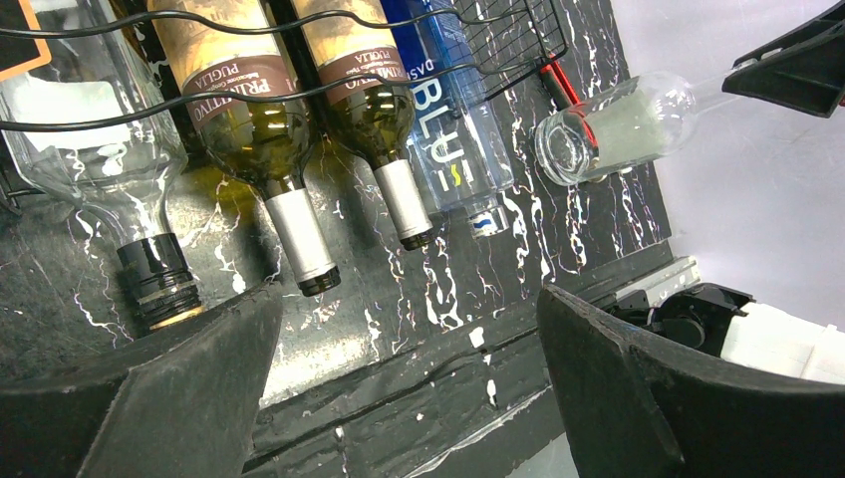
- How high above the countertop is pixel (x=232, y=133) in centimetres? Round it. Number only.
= 7
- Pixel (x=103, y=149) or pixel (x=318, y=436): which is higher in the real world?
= pixel (x=103, y=149)
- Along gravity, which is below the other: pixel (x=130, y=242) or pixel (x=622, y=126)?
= pixel (x=130, y=242)
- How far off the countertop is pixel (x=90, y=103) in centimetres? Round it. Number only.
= 8
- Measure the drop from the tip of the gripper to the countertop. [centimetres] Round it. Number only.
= 20
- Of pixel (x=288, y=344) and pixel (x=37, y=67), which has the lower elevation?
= pixel (x=288, y=344)
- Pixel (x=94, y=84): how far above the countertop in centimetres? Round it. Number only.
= 8
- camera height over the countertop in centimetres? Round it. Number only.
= 33
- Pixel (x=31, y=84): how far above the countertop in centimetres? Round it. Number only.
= 7
